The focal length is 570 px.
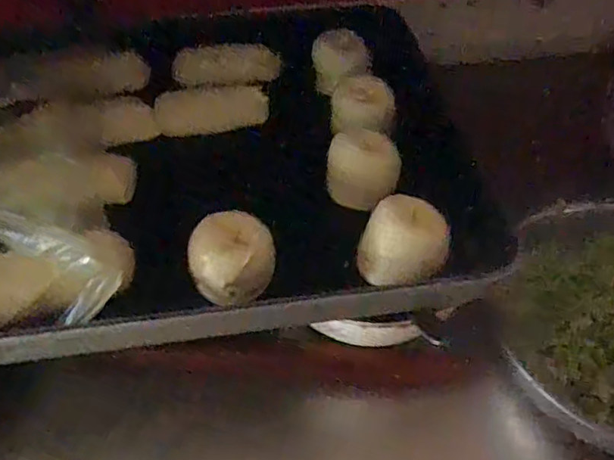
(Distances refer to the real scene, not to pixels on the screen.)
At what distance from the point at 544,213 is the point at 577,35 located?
1.146ft

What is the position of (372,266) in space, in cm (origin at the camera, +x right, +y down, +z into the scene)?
(4.6, 2.6, 39.7)

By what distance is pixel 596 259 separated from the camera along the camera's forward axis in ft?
1.669

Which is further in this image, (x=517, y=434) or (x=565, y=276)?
(x=565, y=276)

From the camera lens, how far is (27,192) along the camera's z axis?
0.465 m

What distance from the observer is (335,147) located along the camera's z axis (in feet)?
1.490

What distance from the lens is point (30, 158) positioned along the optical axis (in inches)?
18.97

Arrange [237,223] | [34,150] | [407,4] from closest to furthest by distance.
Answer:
[237,223], [34,150], [407,4]

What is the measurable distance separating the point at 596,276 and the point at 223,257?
347mm

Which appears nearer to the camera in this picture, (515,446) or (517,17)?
(515,446)

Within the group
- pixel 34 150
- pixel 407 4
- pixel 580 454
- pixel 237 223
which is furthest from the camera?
pixel 407 4

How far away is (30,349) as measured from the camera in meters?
0.373

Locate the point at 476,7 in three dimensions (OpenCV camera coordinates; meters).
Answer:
(0.218, -0.286, 0.730)

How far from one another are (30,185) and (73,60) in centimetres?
13.0

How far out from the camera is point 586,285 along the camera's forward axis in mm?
508

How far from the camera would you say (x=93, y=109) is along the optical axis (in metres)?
0.537

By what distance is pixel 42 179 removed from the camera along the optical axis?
47.2 cm

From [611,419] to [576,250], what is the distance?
14.7cm

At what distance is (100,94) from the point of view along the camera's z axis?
0.544 m

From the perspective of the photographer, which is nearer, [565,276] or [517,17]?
[565,276]

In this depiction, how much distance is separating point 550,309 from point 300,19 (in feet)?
1.368

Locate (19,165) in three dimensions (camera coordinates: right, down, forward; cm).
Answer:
(-23.4, -5.3, 47.4)

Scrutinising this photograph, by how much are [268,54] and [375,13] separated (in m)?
0.154
